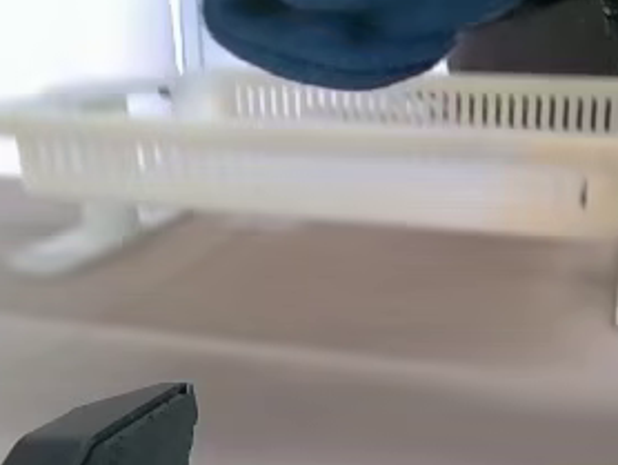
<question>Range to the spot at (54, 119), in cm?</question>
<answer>43.8</answer>
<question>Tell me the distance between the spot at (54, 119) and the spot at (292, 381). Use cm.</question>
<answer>17.7</answer>
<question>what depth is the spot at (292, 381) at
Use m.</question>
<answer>0.366</answer>
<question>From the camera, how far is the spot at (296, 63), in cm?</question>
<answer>28.5</answer>
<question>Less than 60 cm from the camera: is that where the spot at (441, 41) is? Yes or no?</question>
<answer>Yes</answer>
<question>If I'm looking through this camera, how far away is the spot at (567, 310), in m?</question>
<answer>0.432</answer>
